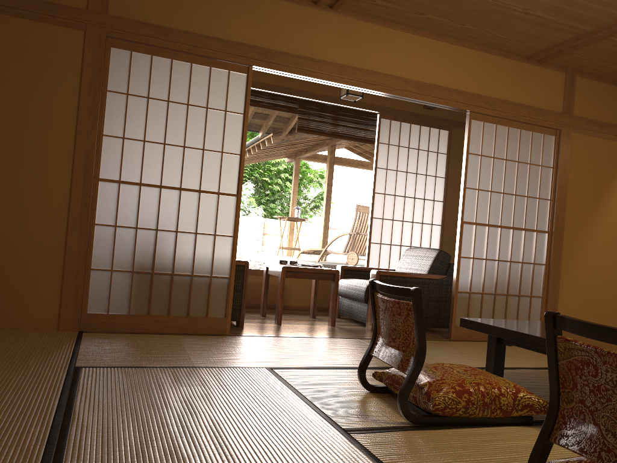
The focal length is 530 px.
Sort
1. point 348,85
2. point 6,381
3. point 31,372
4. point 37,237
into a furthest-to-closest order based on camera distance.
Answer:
point 348,85 > point 37,237 > point 31,372 > point 6,381

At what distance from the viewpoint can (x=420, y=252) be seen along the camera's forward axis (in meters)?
5.24

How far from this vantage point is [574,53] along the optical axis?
14.8ft

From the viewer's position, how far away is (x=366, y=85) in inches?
163

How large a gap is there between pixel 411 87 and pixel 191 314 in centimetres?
372

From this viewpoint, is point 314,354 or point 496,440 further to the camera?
point 314,354

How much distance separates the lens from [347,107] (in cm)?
596

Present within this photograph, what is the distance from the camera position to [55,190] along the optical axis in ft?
11.2

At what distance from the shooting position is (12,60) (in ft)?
10.8

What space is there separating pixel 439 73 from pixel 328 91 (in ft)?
5.61

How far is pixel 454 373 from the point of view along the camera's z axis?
7.83 feet

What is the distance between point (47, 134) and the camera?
3.38 m

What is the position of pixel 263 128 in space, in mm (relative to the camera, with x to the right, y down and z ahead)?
(-616, -1537, 7239)

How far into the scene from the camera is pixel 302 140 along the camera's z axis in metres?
8.10

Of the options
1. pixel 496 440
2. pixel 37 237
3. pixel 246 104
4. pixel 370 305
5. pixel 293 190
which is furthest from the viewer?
pixel 293 190

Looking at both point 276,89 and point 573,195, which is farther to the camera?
point 276,89

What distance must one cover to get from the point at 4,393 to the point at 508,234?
7335 mm

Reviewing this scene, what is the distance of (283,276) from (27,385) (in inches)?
99.4

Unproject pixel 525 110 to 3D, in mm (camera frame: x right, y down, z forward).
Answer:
(1901, -1154, 4687)

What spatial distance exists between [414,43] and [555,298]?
260 centimetres

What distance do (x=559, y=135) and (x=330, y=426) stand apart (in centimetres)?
397

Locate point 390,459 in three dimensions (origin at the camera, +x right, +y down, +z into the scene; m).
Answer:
(0.27, 0.71, 1.74)

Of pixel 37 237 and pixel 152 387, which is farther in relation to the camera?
pixel 37 237
